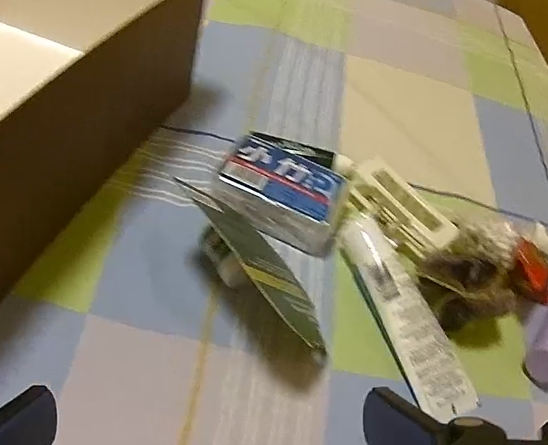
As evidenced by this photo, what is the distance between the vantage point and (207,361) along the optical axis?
0.28 m

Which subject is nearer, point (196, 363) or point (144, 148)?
point (196, 363)

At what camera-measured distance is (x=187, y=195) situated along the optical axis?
353 mm

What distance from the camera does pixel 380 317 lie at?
1.054ft

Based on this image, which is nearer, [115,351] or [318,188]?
[115,351]

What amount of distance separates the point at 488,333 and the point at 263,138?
0.21 m

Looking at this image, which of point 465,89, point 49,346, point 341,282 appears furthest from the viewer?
point 465,89

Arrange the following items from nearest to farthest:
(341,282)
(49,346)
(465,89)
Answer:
(49,346) < (341,282) < (465,89)

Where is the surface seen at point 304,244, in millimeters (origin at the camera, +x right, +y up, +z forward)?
(20, -14, 347)

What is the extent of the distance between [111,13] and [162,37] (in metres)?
0.10

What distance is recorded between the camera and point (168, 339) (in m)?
0.28

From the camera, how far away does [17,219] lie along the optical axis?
0.26 m

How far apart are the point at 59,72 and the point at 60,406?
171mm

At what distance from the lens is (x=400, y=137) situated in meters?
0.44

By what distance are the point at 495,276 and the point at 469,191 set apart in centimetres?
11.3

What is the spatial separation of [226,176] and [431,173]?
17.5 cm

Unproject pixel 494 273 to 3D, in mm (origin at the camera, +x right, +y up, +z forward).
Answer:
(143, -30, 322)

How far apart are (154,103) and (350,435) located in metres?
0.26

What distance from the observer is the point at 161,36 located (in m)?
0.33

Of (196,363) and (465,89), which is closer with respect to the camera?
(196,363)

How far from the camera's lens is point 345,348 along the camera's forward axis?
30.3cm

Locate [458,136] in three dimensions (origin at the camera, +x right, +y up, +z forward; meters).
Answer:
(0.168, 0.079, 0.461)

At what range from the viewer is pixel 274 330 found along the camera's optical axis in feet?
0.99
